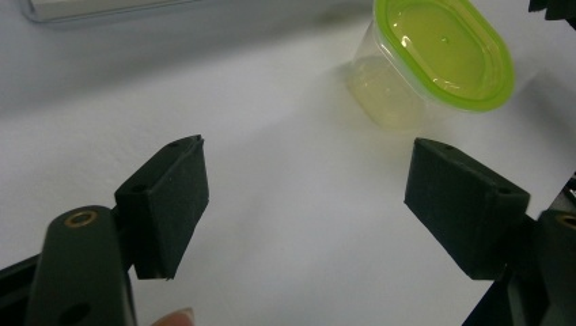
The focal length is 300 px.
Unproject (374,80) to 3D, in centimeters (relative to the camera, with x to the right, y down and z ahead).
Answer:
(7.0, -6.5, 23.4)

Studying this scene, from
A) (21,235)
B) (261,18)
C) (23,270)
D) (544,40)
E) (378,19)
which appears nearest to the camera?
(23,270)

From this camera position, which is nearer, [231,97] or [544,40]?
[231,97]

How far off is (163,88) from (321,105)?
0.335 feet

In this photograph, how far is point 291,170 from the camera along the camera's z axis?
0.18 metres

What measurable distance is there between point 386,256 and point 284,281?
0.07 meters

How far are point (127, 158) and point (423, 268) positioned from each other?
18.3 cm

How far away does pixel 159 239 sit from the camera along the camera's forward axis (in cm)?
7.4

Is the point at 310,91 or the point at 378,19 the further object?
the point at 310,91

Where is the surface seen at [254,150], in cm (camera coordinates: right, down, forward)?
(-1.9, -0.7, 17.4)

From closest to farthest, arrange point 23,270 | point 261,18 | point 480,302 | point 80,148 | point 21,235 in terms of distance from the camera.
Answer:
point 23,270 → point 21,235 → point 80,148 → point 480,302 → point 261,18

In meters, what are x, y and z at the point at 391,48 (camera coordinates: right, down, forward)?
(0.057, -0.061, 0.157)

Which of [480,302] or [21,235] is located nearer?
[21,235]

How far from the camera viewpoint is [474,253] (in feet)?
0.26

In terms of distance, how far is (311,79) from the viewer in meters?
0.21

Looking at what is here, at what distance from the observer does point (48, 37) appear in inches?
6.15

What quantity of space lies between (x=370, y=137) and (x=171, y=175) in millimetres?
160

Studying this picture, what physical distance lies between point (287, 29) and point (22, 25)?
0.16m

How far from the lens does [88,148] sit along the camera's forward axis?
0.14 m

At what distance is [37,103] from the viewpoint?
0.466ft

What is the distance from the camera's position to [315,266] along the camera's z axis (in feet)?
0.52

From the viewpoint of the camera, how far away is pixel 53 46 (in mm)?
155

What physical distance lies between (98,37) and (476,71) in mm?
228
